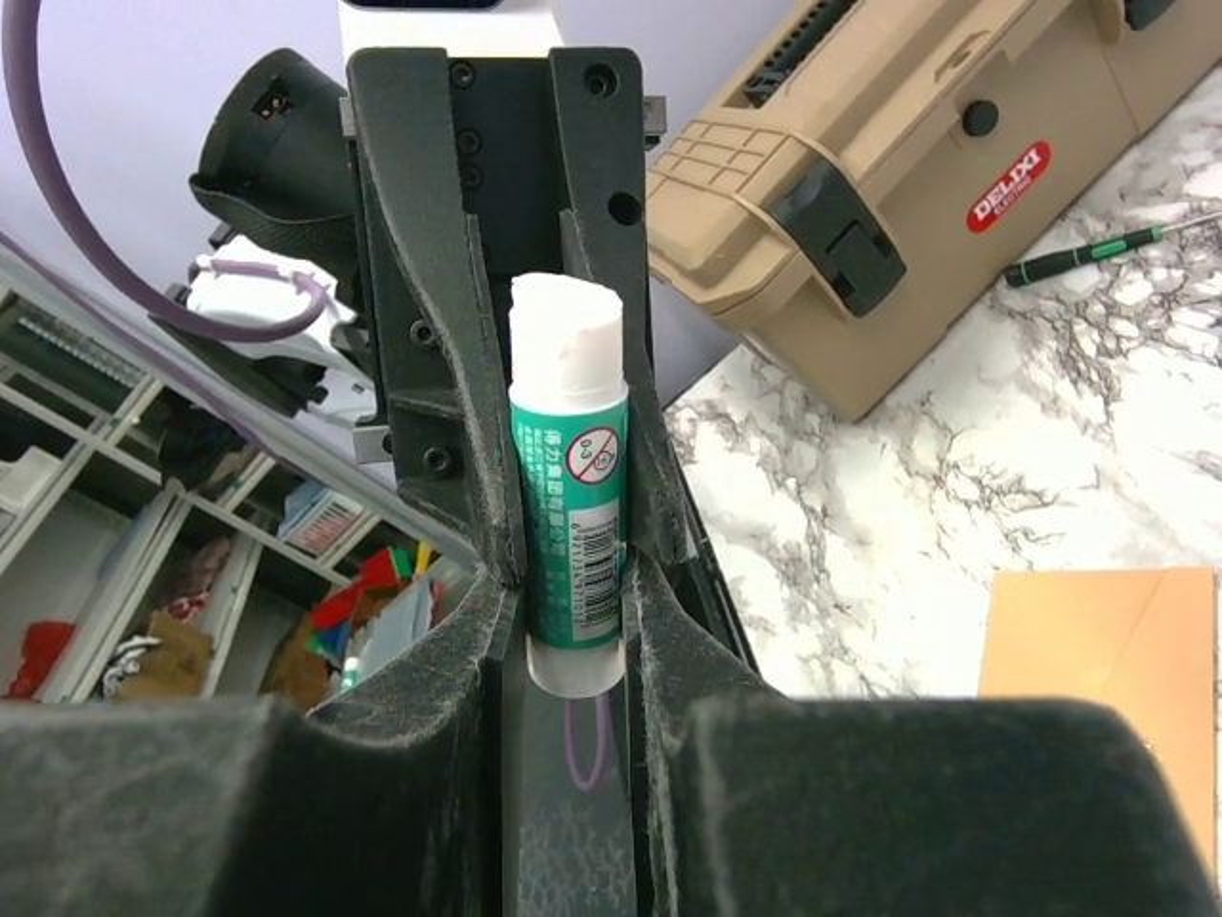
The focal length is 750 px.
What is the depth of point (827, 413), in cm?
65.3
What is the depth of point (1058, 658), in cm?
40.7
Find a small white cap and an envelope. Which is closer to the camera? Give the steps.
Small white cap: at (566, 319), depth ≈ 11.2 cm
Envelope: at (1117, 639), depth ≈ 39.1 cm
Compare the depths: 11.2 < 39.1
Closer: small white cap
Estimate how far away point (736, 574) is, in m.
0.623
